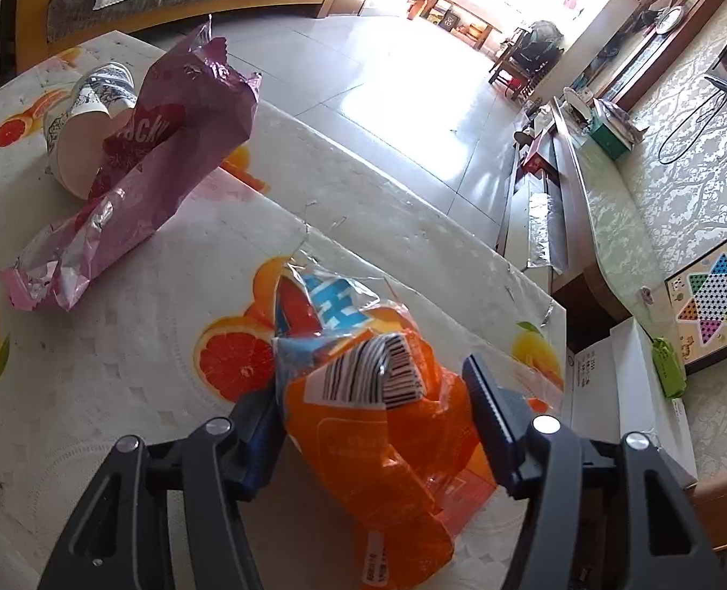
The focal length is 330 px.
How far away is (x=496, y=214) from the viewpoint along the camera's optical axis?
1144 mm

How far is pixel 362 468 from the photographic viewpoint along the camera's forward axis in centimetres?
7.7

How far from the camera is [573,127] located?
1.01m

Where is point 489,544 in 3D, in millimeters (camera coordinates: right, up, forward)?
(58, -123, 118)

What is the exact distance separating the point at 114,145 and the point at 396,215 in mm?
164

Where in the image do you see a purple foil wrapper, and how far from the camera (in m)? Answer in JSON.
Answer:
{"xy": [158, 154], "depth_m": 0.109}

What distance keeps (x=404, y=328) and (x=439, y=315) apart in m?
0.08

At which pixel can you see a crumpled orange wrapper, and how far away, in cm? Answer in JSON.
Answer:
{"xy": [384, 456], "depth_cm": 7.6}

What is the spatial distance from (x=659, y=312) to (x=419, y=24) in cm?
373.1

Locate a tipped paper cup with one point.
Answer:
(83, 122)

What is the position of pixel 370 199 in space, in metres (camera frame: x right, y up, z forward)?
(0.004, 0.059, 0.199)

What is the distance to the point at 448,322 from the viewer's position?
177 millimetres

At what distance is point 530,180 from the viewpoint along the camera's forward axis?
983 mm

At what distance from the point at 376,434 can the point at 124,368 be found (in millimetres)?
99

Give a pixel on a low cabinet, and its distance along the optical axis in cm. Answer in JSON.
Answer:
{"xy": [599, 198], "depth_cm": 62.7}

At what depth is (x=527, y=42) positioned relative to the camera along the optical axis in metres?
1.94

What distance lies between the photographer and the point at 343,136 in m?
0.99

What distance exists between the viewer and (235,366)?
0.400ft

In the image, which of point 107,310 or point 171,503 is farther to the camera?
point 107,310

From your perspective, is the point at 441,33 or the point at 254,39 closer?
the point at 254,39

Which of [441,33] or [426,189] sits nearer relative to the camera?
[426,189]
